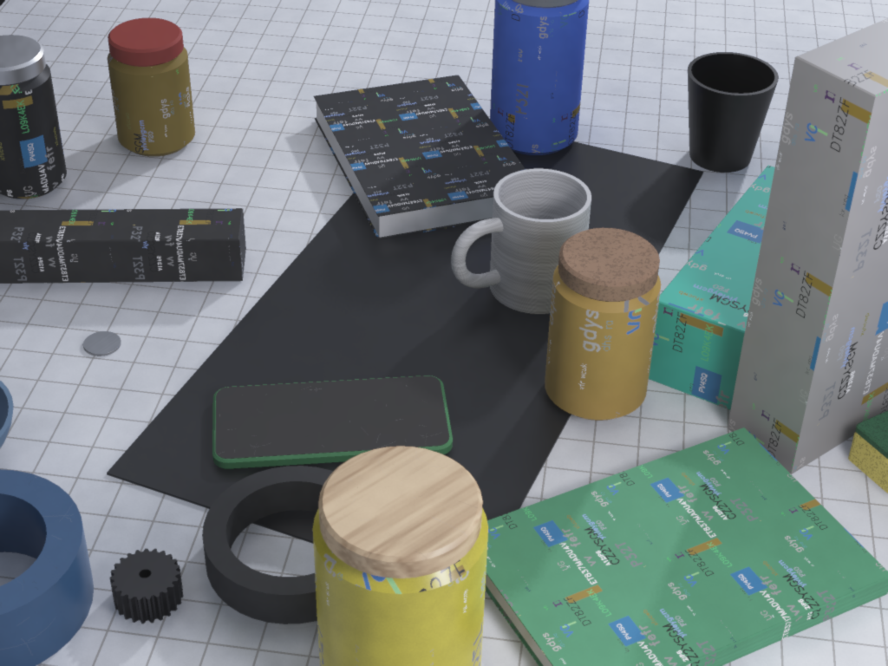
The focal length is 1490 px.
Please tell me the depth of the cup at pixel 725,114 as seen from the camera.
Answer:
117.3 cm
Please report the distance between the lens and the jar at pixel 151,87.
Answer:
117.2 cm
What distance separates the coin at pixel 101,343 from the camera?
Answer:
102.2 cm
